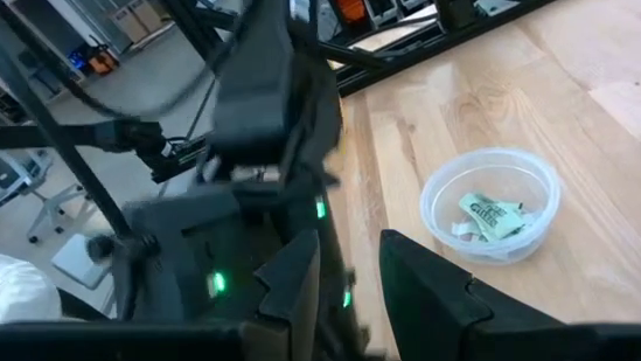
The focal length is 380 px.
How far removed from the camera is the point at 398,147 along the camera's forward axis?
0.484m

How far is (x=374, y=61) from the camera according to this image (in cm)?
60.3

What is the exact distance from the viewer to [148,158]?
717 mm

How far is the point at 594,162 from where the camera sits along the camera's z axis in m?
0.341

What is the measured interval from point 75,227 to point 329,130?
11.523 ft

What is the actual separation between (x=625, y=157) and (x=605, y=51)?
164 millimetres

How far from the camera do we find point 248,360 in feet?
0.116

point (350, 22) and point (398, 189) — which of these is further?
point (350, 22)

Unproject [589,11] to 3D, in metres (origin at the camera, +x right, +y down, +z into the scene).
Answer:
(0.343, -0.217, 0.488)

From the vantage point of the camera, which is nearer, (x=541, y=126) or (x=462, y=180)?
(x=462, y=180)

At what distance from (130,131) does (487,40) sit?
0.596 meters

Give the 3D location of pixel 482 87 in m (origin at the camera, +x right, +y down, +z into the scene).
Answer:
(0.207, -0.119, 0.487)

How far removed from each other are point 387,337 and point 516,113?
285mm

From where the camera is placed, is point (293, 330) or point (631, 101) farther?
point (631, 101)

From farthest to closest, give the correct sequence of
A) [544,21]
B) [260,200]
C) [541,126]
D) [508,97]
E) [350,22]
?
1. [350,22]
2. [544,21]
3. [508,97]
4. [541,126]
5. [260,200]

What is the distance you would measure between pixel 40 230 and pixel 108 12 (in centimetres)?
291.5

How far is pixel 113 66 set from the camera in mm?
5012

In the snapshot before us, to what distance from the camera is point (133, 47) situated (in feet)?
16.128

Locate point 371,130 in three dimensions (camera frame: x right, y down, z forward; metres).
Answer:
(0.072, -0.071, 0.538)

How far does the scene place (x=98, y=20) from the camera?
466.2 centimetres

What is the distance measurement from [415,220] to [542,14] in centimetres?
37.2

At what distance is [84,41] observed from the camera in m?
4.717

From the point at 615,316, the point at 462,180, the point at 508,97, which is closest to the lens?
the point at 615,316
